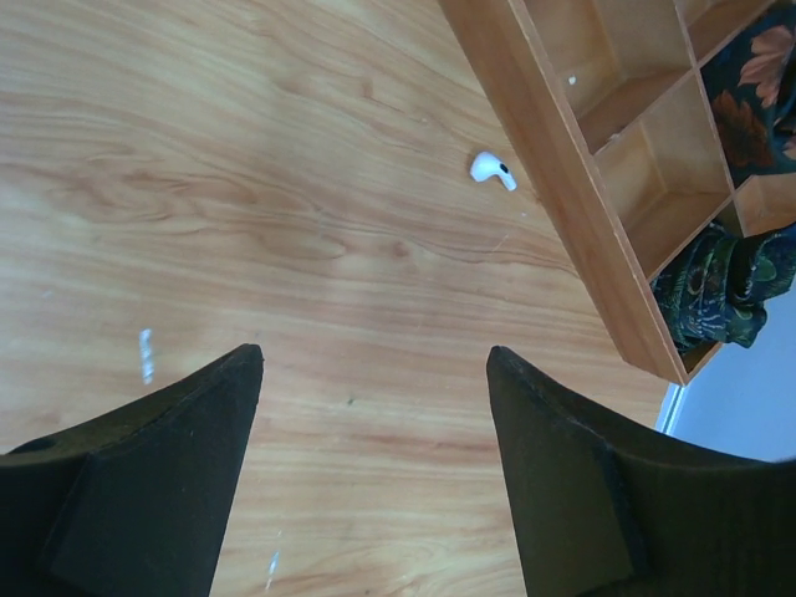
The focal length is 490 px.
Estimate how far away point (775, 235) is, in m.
0.252
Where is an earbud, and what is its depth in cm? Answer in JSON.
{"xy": [488, 167], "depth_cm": 26.3}
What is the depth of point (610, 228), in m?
0.259
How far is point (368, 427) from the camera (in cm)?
28.2
